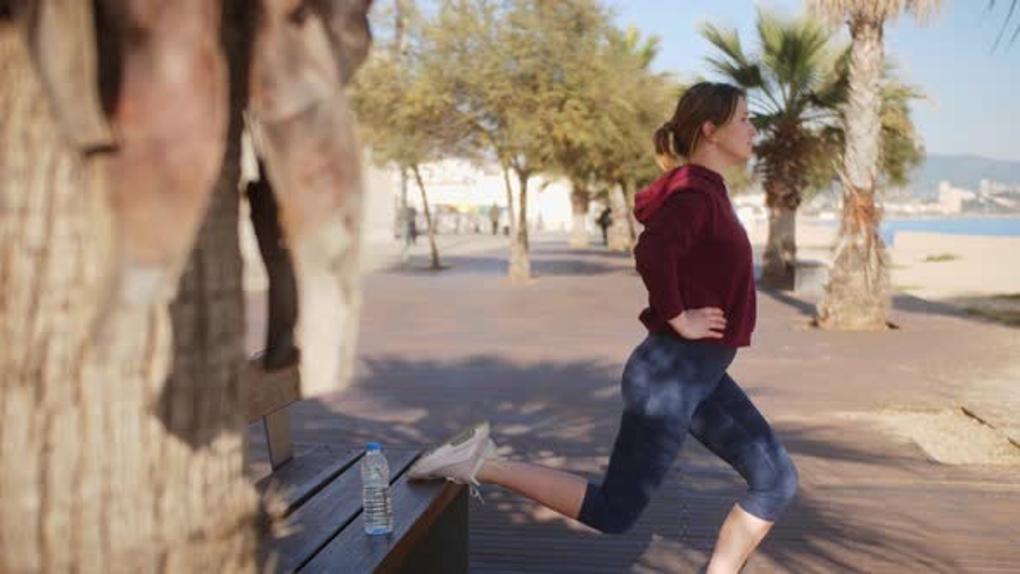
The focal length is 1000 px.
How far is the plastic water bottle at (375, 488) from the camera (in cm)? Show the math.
Edge pixels: (373, 441), (379, 535)
True span ≈ 26.2 cm
Apparent span = sqrt((379 - 373)^2 + (535 - 441)^2) = 94 px
Depth = focal length * true span / apparent span = 1000 * 26.2 / 94 = 278.7 cm
